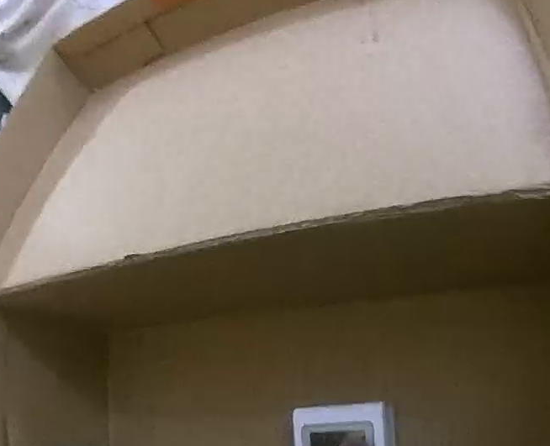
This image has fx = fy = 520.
Input: Tell me the distance from the viewpoint to the surface at column 155, row 224. A rough figure will do.
Output: 20 centimetres
Input: What depth does the camera see the surface at column 97, row 443 at? A rough figure will do.
Output: 29 centimetres
Input: Is the surface at column 392, row 254 or is the surface at column 257, row 316 the farther one from the camera?
Output: the surface at column 257, row 316
Input: If I'm looking through this camera, how far away is the surface at column 527, row 368? A rough figure will do.
Output: 20 centimetres
Input: What depth does the camera see the surface at column 392, row 298 at? A rough figure will do.
Output: 24 centimetres
Input: Depth reading at the surface at column 82, row 234? A rough figure will do.
Output: 22 centimetres
